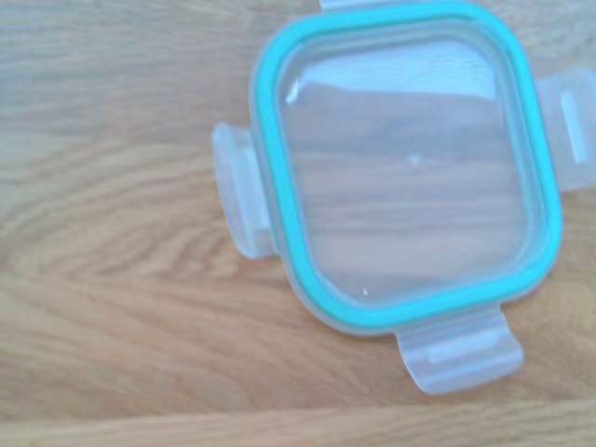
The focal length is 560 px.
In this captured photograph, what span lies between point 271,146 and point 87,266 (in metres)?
0.09

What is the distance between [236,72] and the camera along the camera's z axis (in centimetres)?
23.2

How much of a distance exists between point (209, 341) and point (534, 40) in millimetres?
201

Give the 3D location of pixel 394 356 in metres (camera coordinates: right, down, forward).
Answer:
(0.037, 0.055, 0.237)

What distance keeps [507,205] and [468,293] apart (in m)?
0.05

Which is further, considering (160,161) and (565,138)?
(565,138)

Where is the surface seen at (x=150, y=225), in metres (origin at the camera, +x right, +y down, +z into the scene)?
(-0.061, 0.000, 0.219)

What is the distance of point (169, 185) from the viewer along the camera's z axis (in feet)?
0.73

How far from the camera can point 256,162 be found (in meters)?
0.23

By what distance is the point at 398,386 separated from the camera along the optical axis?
0.24m

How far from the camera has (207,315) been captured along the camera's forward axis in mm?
221

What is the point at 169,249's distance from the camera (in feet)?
0.72

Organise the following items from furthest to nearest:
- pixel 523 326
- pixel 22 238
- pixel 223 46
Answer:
pixel 523 326
pixel 223 46
pixel 22 238

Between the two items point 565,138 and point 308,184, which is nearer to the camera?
point 308,184

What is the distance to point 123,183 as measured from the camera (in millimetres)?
218

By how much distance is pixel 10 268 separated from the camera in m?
0.21

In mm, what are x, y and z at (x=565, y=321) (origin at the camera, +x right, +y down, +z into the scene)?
(118, 43, 257)

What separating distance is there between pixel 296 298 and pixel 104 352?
76 mm

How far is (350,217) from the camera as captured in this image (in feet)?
0.78

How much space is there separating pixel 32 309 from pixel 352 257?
0.411 ft

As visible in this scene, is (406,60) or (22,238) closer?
(22,238)

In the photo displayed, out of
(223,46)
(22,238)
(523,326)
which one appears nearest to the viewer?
(22,238)

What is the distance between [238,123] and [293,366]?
0.10m
